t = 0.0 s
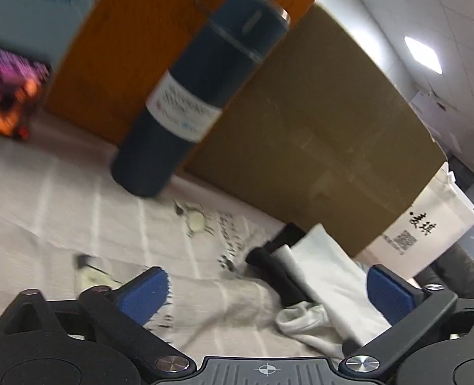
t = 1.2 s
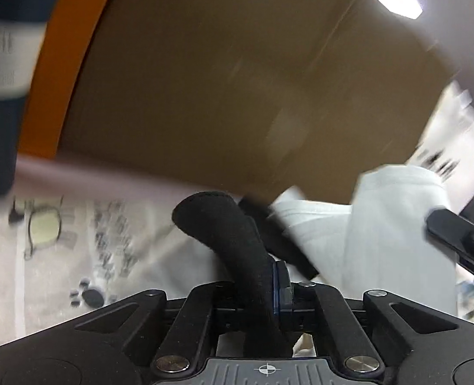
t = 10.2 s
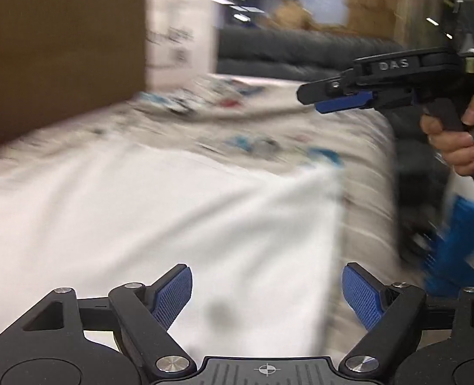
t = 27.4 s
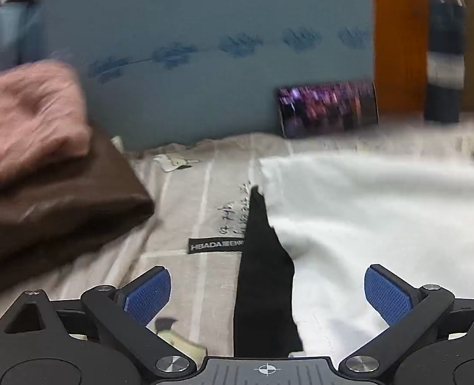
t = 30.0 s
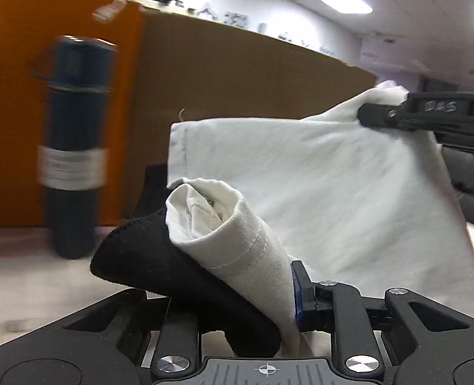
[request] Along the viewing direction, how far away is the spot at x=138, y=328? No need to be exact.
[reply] 8 cm
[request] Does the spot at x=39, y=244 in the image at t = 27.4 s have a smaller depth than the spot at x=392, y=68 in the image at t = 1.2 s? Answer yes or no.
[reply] yes
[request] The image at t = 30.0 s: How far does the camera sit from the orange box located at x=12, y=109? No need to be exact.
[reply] 30 cm
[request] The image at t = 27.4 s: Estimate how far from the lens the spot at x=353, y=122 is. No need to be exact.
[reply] 45 cm
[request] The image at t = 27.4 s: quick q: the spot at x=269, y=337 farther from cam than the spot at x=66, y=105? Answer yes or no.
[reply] no
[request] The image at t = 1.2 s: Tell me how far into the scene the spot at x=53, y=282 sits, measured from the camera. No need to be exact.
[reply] 15 cm
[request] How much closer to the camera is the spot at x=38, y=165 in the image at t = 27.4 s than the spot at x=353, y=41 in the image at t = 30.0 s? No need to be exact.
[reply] 507 cm
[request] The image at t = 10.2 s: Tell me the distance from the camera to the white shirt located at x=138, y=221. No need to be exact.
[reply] 25 cm
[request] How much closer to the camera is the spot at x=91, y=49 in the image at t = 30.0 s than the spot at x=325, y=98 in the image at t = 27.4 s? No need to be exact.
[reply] 18 cm
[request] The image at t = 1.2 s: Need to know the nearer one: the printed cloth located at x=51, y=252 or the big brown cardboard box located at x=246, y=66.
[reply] the printed cloth
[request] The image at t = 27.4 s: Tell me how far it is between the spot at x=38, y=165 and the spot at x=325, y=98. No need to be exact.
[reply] 37 cm
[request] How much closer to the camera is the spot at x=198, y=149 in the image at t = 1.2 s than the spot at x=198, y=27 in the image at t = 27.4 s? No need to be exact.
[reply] 7 cm
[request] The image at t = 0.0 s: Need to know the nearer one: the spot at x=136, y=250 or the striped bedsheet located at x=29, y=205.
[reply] the striped bedsheet located at x=29, y=205
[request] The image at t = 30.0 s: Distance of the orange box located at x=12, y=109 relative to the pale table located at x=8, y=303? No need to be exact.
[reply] 22 cm
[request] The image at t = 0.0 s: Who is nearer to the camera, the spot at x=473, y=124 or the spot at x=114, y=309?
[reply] the spot at x=114, y=309
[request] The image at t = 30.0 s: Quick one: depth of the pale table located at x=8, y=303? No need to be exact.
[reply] 21 cm
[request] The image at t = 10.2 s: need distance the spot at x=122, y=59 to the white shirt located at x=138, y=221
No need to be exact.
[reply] 53 cm
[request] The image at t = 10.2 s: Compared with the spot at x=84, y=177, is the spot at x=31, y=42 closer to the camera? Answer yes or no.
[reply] no
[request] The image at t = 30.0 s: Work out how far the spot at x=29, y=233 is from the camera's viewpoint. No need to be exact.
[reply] 33 cm
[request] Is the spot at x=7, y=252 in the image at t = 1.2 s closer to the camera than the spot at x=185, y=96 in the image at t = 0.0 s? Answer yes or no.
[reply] yes
